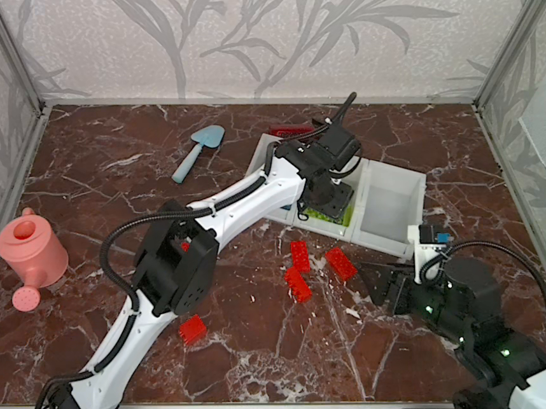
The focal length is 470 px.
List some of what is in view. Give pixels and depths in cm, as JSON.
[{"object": "red lego slim", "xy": [296, 282], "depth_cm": 89.4}, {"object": "red lego upright", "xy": [301, 261], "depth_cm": 92.9}, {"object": "red lego", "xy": [193, 329], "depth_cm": 84.0}, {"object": "pink watering can", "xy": [29, 241], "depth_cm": 85.0}]
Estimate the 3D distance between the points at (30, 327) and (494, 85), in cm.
119.1
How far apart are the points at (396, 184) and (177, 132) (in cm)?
53.0
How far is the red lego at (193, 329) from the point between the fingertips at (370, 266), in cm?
33.3
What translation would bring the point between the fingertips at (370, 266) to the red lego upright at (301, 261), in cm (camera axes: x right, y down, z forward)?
-10.5, 2.0, 11.1
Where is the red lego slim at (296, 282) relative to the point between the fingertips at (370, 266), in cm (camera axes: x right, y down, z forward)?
-11.9, 5.2, 7.6
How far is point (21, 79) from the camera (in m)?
1.168
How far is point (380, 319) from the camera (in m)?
0.874
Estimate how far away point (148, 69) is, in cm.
119.4
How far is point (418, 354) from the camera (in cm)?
83.4
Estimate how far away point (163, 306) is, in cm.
58.6
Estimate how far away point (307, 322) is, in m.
0.873
